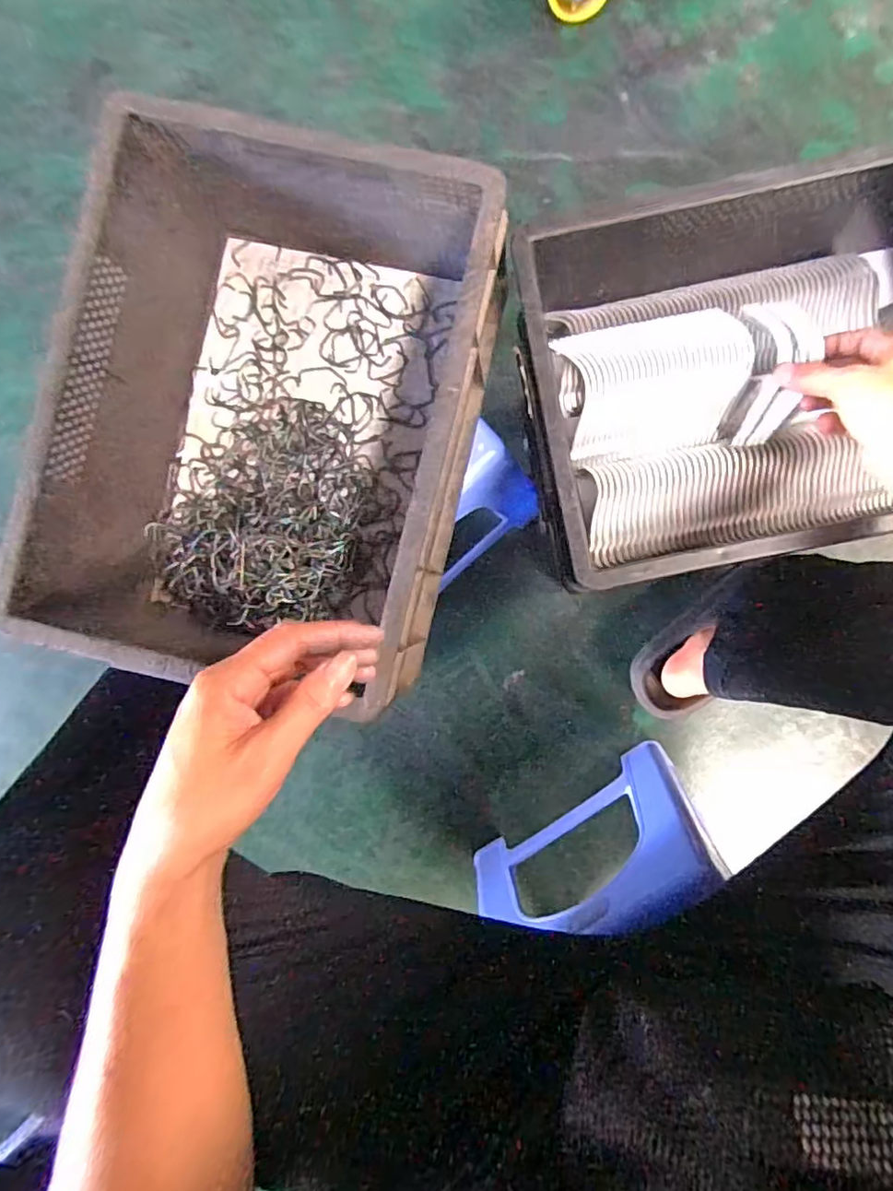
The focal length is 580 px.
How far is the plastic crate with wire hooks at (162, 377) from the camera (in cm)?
40.1
